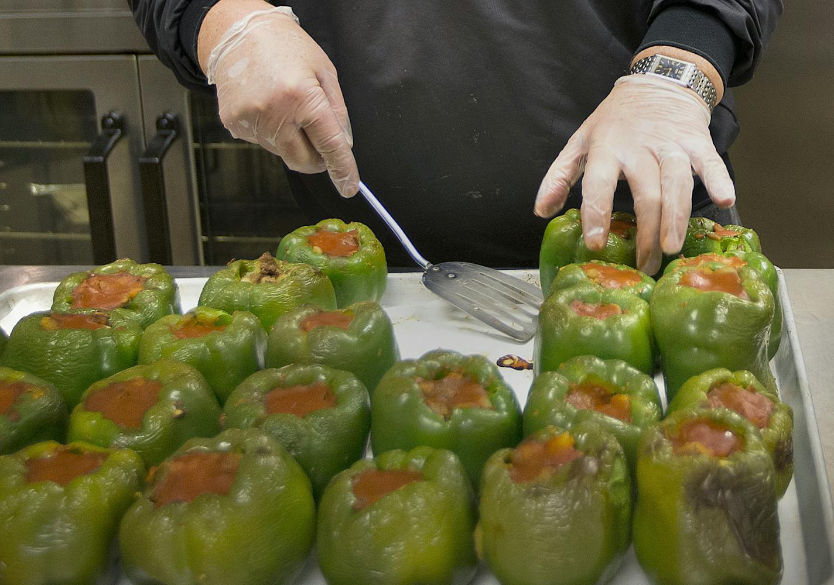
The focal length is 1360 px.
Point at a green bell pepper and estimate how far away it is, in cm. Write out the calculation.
Position in the image: (146, 410)
Endpoints: (69, 420), (216, 402)
Apparent span = sqrt((216 - 69)^2 + (420 - 402)^2) = 148 px
Real span: about 9.8 cm
Distance = focal length * real span / apparent span = 1360 * 9.8 / 148 = 90.1 cm
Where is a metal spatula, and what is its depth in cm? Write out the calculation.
Position in the image: (473, 286)
Endpoints: (359, 191), (535, 327)
Apparent span = sqrt((535 - 359)^2 + (327 - 191)^2) = 222 px
Real span: about 18.8 cm
Distance = focal length * real span / apparent span = 1360 * 18.8 / 222 = 115.2 cm
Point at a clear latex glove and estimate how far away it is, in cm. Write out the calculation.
Position in the image: (645, 160)
Endpoints: (582, 230), (702, 100)
Apparent span = sqrt((702 - 582)^2 + (230 - 100)^2) = 177 px
Real span: about 14.2 cm
Distance = focal length * real span / apparent span = 1360 * 14.2 / 177 = 109.1 cm
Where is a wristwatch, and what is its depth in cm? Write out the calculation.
Position in the image: (677, 75)
Endpoints: (639, 59), (717, 96)
Apparent span = sqrt((717 - 639)^2 + (96 - 59)^2) = 86 px
Real span: about 7.2 cm
Distance = focal length * real span / apparent span = 1360 * 7.2 / 86 = 113.9 cm
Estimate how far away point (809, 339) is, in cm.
114.5
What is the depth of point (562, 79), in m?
1.293
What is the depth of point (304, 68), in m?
1.137
